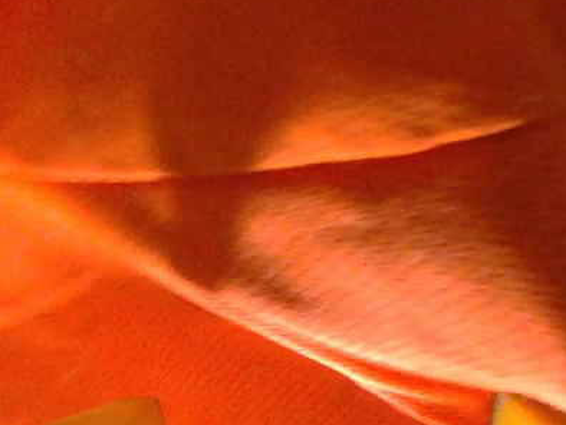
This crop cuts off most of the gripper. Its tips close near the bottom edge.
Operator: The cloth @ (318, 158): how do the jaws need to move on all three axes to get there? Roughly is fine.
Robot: 0 inches left, then 2 inches up, then 0 inches forward
